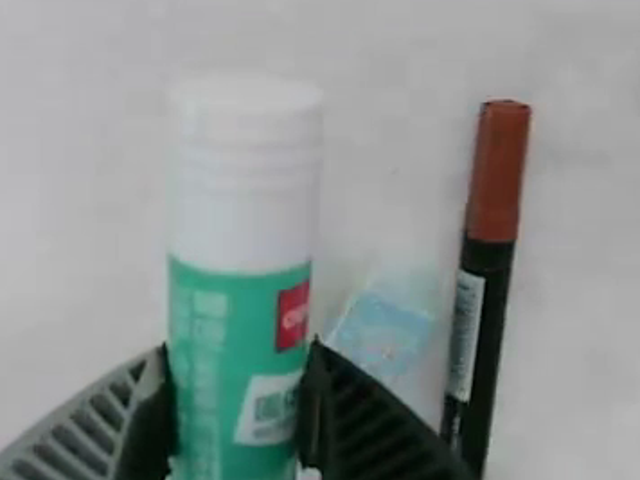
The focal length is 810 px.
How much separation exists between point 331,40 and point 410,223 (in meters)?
0.04

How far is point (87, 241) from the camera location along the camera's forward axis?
0.618 feet

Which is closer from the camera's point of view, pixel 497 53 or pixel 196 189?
pixel 196 189

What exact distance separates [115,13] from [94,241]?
0.175 ft

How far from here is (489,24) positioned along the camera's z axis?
16.7 centimetres

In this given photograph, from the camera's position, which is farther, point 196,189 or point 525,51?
point 525,51

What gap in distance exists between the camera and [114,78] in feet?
0.57

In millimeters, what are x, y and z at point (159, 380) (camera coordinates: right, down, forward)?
(-24, 21, 118)

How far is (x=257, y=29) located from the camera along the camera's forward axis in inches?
6.62

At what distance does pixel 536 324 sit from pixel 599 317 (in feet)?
0.04

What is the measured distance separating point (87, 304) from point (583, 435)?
12.3 cm

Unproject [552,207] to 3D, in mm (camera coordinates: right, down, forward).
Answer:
(50, -7, 181)

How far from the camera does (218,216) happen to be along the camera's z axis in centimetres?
11.1

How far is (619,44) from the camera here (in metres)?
0.17

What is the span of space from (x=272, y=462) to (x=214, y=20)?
0.09 m

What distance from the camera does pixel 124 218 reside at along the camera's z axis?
0.19 meters

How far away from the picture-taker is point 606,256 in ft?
0.60

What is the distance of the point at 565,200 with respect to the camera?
0.590 ft

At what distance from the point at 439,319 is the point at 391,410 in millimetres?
74

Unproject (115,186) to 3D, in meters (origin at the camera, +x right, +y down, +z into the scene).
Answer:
(-0.047, -0.012, 0.183)

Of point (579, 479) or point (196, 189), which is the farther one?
point (579, 479)
